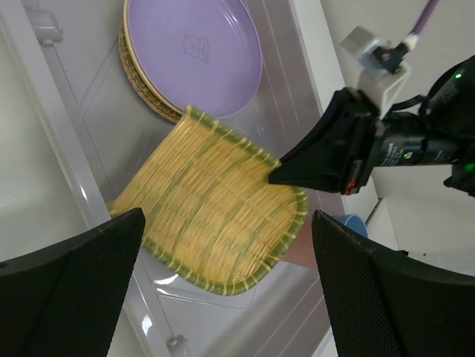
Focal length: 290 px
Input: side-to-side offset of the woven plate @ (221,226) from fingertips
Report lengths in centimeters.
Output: 1.4 centimeters left
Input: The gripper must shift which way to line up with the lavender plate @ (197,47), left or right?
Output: left
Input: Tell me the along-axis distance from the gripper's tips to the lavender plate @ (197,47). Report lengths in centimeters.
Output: 30.2 centimeters
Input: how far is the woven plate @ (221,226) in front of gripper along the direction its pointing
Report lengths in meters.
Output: 0.096 meters
